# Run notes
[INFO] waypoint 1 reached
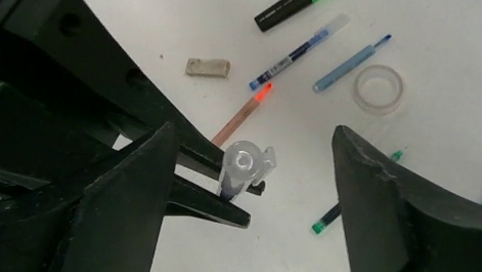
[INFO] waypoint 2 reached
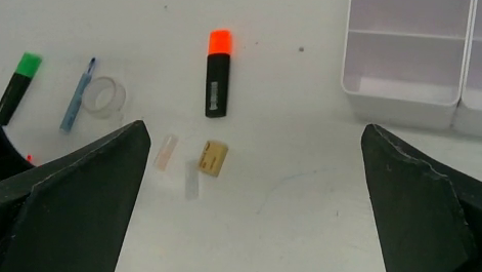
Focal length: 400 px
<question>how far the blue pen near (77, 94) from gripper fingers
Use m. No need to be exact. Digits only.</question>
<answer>0.44</answer>
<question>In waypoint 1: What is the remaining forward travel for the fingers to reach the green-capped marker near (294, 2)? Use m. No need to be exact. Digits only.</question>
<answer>0.31</answer>
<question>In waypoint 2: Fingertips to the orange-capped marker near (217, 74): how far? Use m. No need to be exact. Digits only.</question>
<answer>0.31</answer>
